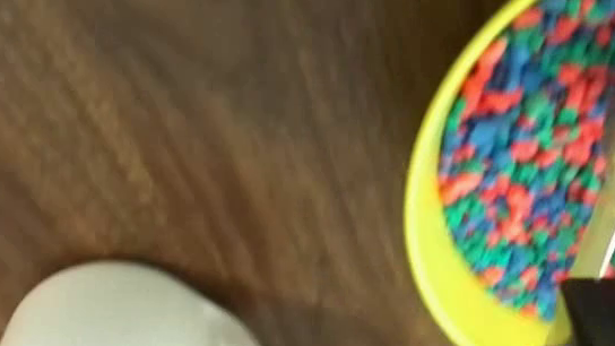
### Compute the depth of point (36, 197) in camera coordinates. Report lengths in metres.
roughly 0.322 m

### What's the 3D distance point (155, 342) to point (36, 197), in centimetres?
roughly 7.2 cm

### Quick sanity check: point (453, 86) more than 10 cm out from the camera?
yep

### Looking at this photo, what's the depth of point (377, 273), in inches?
roughly 13.5 in

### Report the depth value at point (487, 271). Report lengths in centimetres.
roughly 29.3 cm

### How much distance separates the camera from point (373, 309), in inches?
roughly 13.8 in

